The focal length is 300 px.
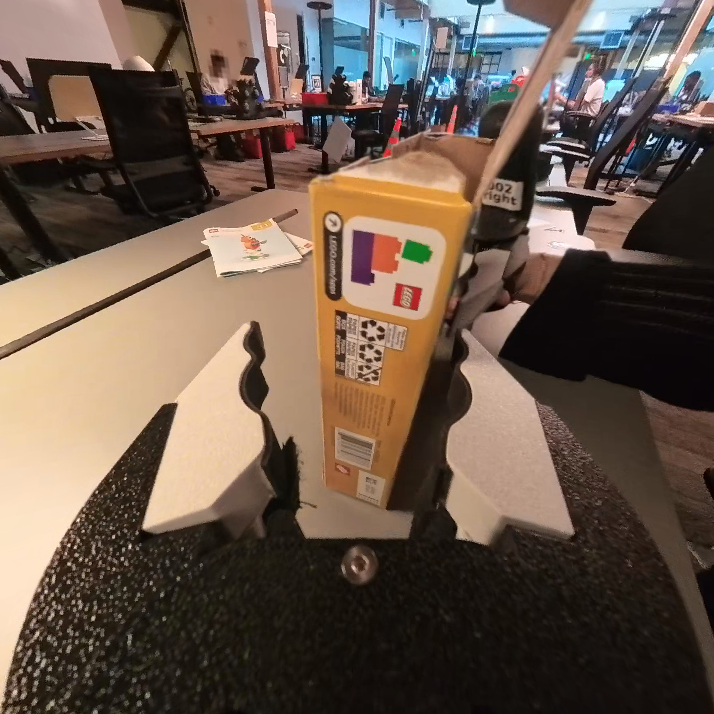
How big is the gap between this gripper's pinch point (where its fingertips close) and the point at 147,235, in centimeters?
58.9

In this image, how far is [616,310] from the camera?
10.19 inches

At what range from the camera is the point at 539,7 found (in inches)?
3.51

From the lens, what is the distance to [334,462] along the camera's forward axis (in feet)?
0.595

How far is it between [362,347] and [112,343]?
337 millimetres

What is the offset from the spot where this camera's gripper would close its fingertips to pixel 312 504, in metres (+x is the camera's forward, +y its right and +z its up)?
(0.052, -0.030, -0.115)

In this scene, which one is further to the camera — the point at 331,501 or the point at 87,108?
the point at 87,108

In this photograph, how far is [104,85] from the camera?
4.565 ft

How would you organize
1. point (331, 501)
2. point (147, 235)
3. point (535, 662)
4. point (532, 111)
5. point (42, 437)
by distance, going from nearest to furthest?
point (535, 662) → point (532, 111) → point (331, 501) → point (42, 437) → point (147, 235)

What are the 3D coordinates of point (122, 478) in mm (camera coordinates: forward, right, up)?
(67, -53, -27)

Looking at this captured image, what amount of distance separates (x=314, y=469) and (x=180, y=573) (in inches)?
6.98

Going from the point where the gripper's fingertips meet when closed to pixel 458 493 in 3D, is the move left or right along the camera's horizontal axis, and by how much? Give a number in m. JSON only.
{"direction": "right", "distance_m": 0.023}

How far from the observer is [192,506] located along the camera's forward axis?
62 mm

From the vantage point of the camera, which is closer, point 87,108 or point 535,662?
point 535,662

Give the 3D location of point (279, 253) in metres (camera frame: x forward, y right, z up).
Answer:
(0.485, -0.125, 0.167)

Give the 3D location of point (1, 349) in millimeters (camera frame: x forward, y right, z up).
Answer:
(312, -370, 8)

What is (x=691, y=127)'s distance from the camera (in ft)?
10.593

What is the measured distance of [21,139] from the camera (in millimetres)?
1781

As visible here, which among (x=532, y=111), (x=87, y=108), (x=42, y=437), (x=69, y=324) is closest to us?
(x=532, y=111)

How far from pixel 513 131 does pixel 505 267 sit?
15.7 centimetres

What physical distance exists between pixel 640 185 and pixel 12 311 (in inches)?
230.24

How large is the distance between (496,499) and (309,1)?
303.17 inches

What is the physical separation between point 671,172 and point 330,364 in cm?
567.9

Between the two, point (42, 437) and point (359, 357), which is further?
point (42, 437)

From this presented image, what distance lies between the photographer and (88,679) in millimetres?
39

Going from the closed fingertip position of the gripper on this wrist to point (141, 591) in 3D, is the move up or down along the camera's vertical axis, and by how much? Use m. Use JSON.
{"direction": "down", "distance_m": 0.054}

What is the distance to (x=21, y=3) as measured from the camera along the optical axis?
4096 millimetres
